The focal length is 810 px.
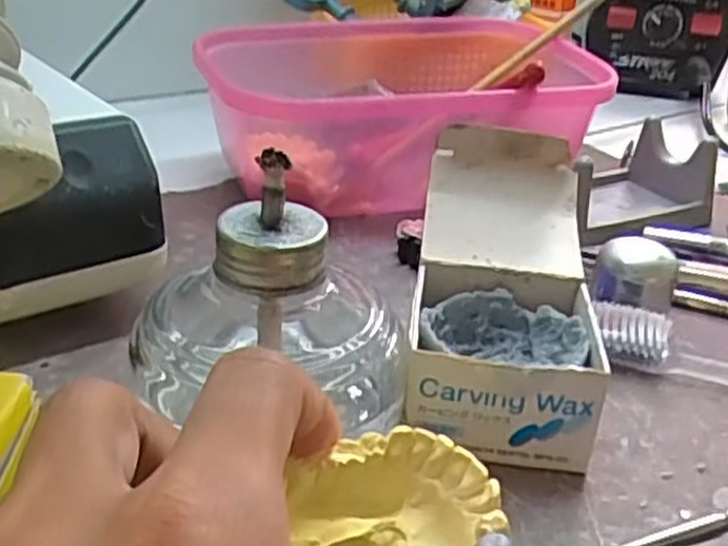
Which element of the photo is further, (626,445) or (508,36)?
(508,36)

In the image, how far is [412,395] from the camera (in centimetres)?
22.6

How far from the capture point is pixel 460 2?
1.634 ft

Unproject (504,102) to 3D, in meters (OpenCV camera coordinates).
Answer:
(0.061, -0.075, 0.357)

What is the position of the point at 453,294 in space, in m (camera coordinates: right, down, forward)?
(0.029, 0.007, 0.264)

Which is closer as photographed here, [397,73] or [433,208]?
[433,208]

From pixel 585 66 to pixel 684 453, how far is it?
242mm

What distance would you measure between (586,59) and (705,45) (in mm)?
230

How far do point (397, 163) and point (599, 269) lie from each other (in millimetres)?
115

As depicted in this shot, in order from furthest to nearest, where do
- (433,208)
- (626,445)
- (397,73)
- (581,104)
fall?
(397,73)
(581,104)
(433,208)
(626,445)

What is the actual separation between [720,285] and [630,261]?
0.172 ft

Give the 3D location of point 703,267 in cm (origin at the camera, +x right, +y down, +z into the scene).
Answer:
(14.2, -0.2, 34.4)

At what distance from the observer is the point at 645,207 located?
0.407 meters

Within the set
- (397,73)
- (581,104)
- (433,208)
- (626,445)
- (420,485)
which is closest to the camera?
(420,485)

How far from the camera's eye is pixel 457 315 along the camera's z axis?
0.266m

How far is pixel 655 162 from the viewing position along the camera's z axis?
419 mm

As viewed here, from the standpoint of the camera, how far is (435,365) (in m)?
0.220

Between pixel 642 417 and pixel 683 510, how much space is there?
4.1 cm

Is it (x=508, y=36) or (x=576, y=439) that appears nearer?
(x=576, y=439)

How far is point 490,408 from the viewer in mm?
225

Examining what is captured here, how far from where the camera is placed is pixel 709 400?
273 millimetres

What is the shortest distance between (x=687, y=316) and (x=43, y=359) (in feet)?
0.786

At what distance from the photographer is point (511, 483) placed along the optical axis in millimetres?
229
